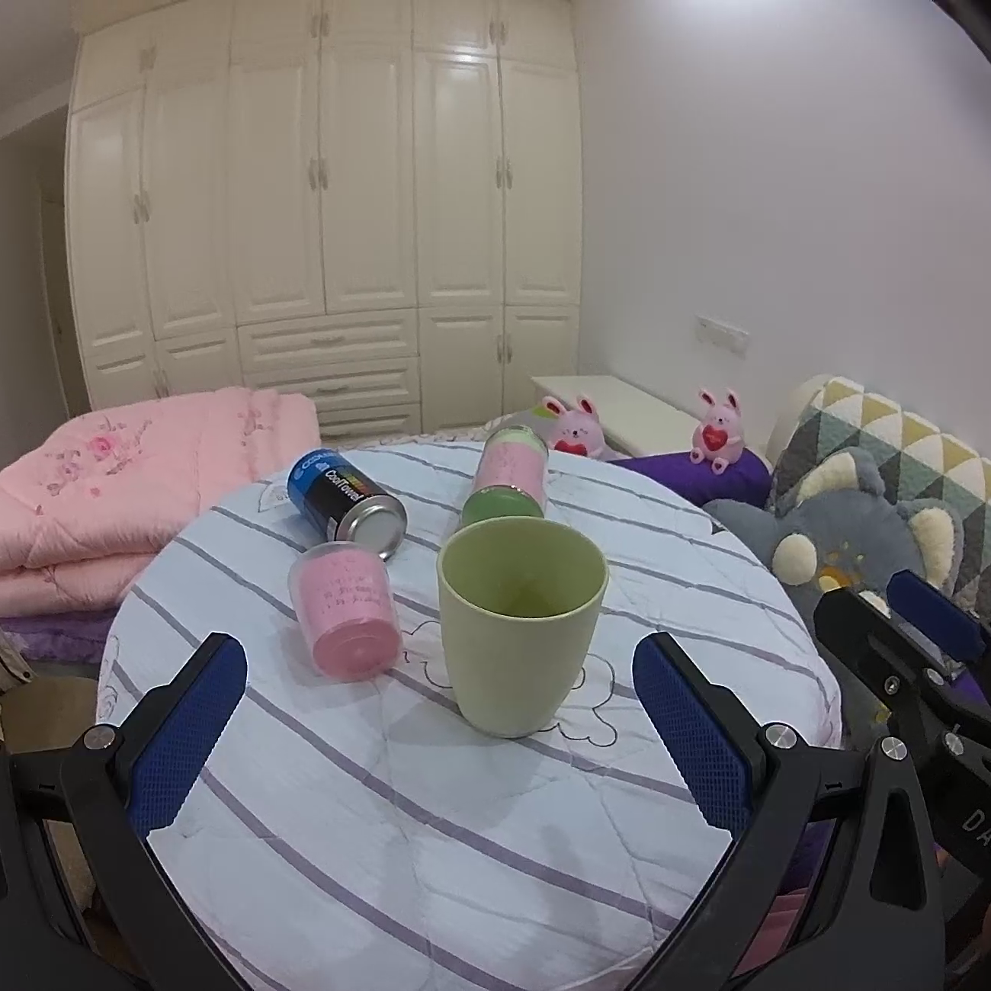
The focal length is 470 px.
Judging by the image, how wide do you think the pale green paper cup is? In millimeters, please. Reply in plain English.
Looks like 68 mm.

which one is more distant the pale green paper cup or the pink blanket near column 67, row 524
Reply in plain English.
The pink blanket.

Estimate the true distance between the pink blanket near column 67, row 524 and the pale green paper cup near column 521, row 583. In millimeters, please. Reply in plain English.
Approximately 894 mm.

